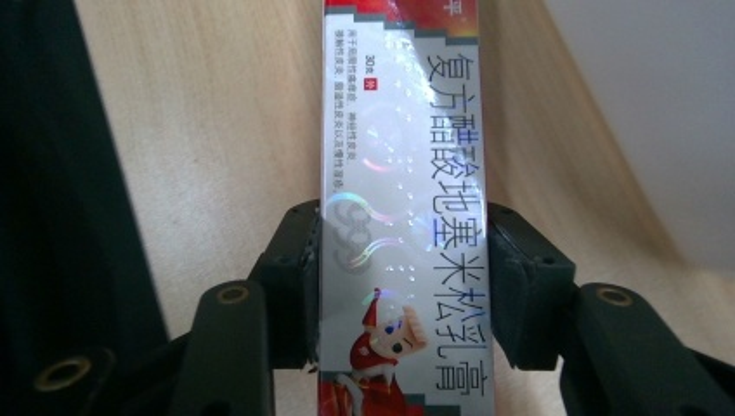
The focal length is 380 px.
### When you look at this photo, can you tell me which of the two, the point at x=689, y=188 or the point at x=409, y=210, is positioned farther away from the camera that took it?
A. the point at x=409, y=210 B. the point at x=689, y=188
B.

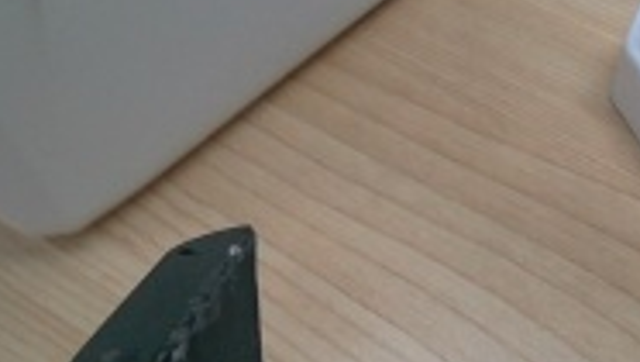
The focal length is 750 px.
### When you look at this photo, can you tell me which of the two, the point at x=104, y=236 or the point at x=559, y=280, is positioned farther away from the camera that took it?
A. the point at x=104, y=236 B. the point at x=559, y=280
A.

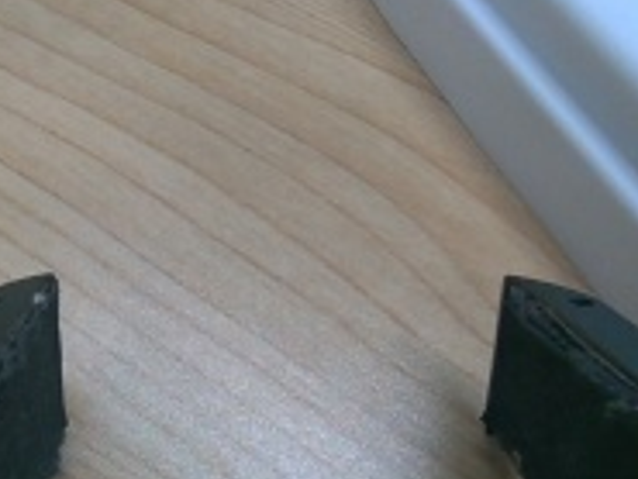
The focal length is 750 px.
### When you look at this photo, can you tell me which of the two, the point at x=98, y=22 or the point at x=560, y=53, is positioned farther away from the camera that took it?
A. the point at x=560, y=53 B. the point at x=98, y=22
B.

